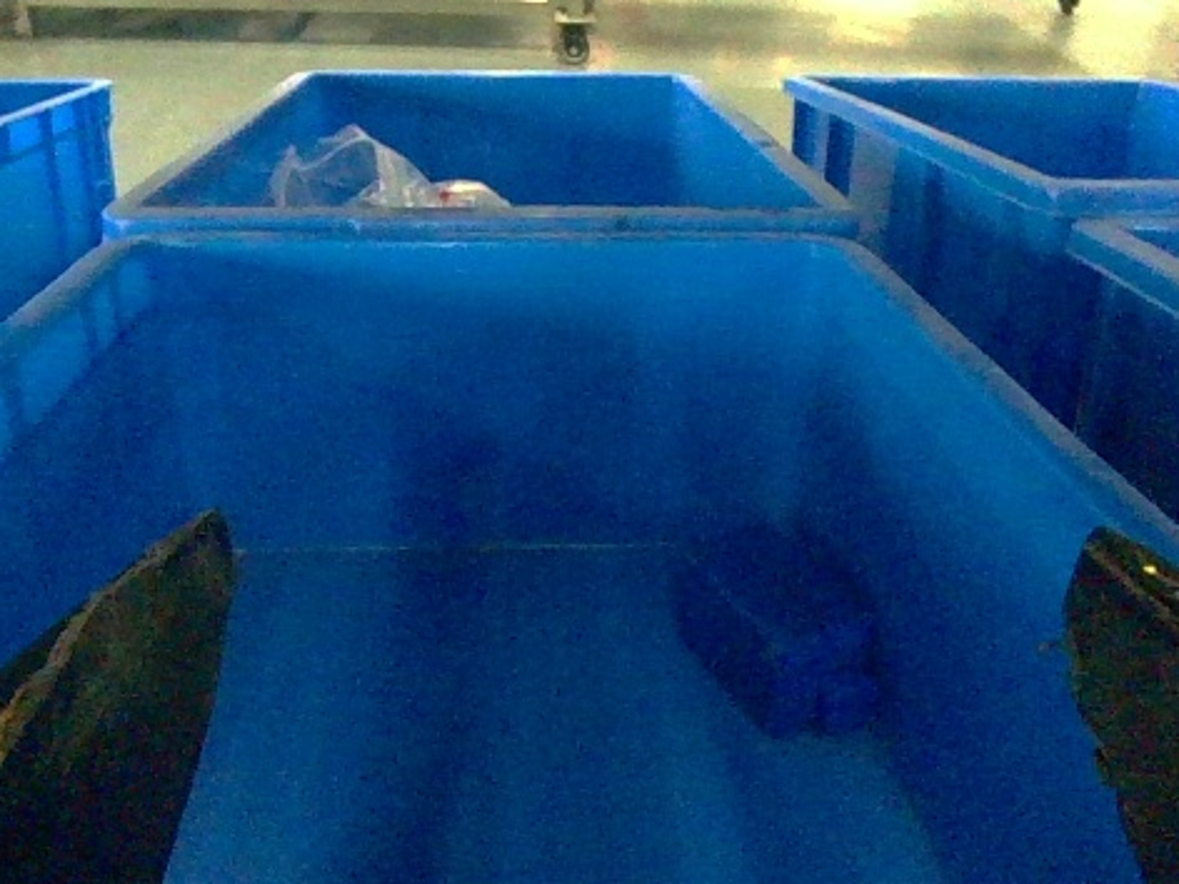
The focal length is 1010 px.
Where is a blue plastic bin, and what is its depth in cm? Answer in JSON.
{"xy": [683, 183], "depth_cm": 84.7}
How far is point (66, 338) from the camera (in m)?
0.36
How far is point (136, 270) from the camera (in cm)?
42.4
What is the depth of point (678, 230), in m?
0.46
